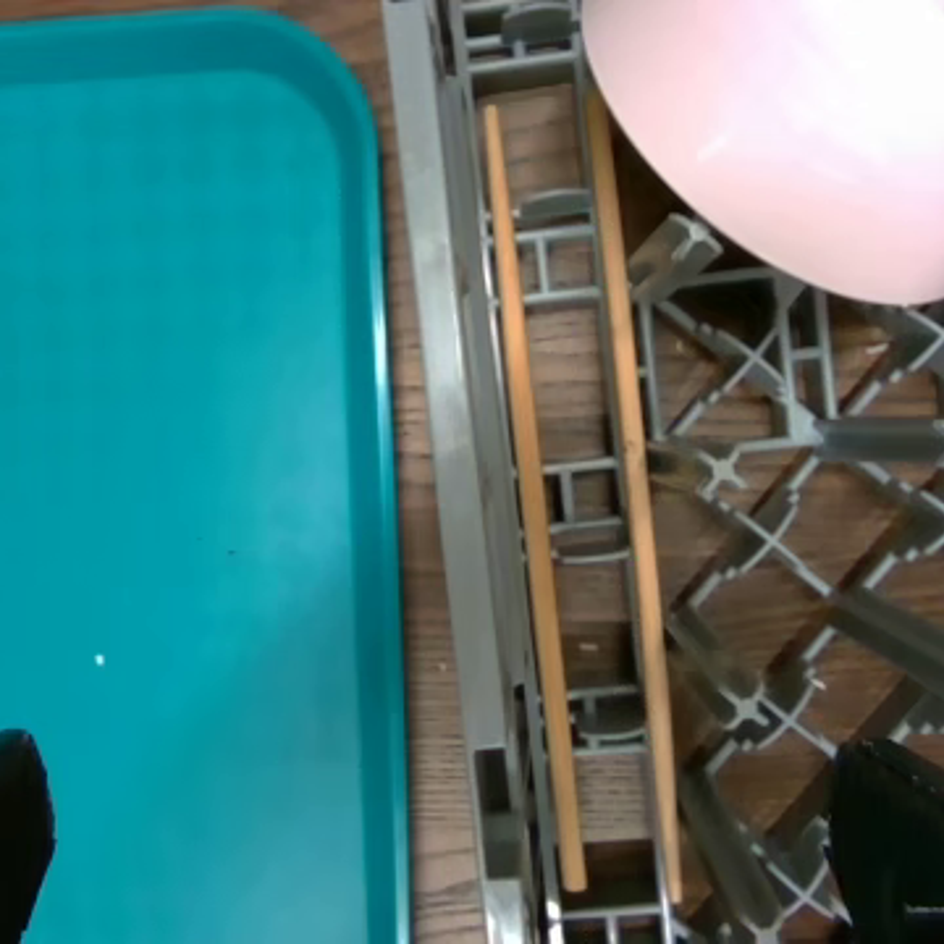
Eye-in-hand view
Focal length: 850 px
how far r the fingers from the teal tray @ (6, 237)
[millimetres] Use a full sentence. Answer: The teal tray @ (6, 237) lies roughly 269 millimetres from the fingertips.
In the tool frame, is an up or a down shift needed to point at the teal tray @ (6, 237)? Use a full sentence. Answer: In the gripper's frame, pointing straight at the teal tray @ (6, 237) requires the gripper to move up.
